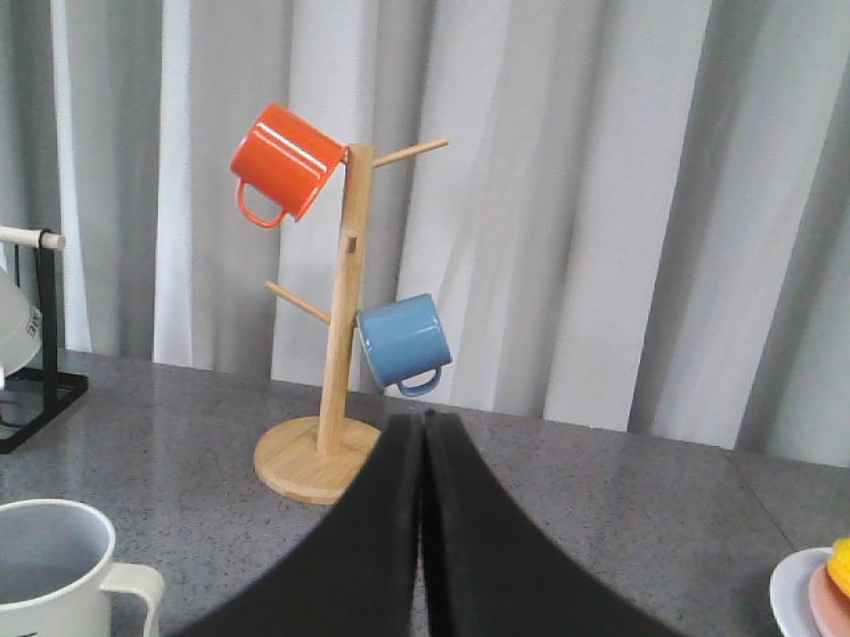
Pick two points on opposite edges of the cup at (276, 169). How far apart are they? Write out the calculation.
Real span: about 6.8 cm
Endpoints: (240, 145), (315, 195)
Apparent span = sqrt((315 - 240)^2 + (195 - 145)^2) = 90 px
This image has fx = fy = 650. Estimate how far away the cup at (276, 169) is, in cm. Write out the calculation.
Depth = focal length * real span / apparent span = 650 * 6.8 / 90 = 49.1 cm
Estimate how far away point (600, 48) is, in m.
0.627
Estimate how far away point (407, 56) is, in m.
0.666
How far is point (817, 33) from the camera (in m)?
0.585
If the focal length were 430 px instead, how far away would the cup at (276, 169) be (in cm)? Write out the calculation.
Depth = focal length * real span / apparent span = 430 * 6.8 / 90 = 32.5 cm
